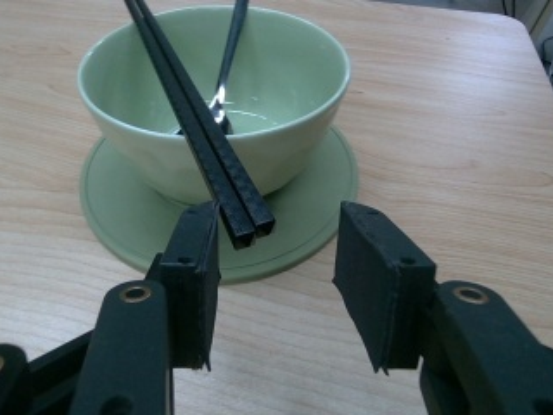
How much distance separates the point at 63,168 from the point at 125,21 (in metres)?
0.209

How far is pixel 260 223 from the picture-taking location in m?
0.086

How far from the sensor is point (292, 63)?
20.7 cm

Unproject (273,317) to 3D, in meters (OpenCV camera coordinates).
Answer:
(-0.001, 0.047, 0.163)

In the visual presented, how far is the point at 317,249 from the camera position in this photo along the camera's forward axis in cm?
18.4

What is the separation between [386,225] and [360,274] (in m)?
0.013

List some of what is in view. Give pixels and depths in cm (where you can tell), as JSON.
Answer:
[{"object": "green bowl", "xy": [287, 78], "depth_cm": 21.3}, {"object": "black chopsticks", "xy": [204, 137]}]

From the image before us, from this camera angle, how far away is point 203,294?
7.2cm

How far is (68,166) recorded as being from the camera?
21.8cm

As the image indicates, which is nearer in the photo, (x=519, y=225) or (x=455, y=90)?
(x=519, y=225)

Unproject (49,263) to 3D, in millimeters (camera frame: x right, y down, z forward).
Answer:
(-110, 27, 174)

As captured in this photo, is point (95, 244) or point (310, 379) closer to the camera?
point (310, 379)

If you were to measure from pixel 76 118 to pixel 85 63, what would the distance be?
10.1cm

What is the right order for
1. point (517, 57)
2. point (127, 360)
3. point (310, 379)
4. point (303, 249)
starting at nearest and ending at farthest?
point (127, 360)
point (310, 379)
point (303, 249)
point (517, 57)

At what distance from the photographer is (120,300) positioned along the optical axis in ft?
0.212

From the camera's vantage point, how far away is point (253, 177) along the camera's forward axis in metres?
0.152

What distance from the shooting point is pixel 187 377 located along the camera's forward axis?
144 millimetres

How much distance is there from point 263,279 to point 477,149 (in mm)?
164
